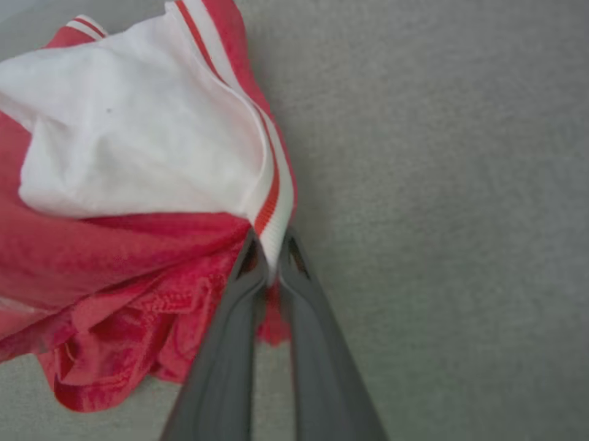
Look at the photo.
Find the distance between pixel column 460, row 414 and the camera. Use millimeters. A rough figure will do.
Answer:
130 mm.
Checking: how far is pixel column 342, row 42 from my camera right now? Use millimeters. A rough figure will do.
Answer:
172 mm.
the depth at pixel column 462, row 125? Use millimeters. A rough figure will do.
Answer:
151 mm.
How much distance separates the camera from pixel column 544, row 412? Use millimeters. A rough figure will do.
Answer:
125 mm.
how far apart pixel column 431, row 329 and pixel column 385, row 151
Use millimeters. A rough figure will do.
Answer:
86 mm.
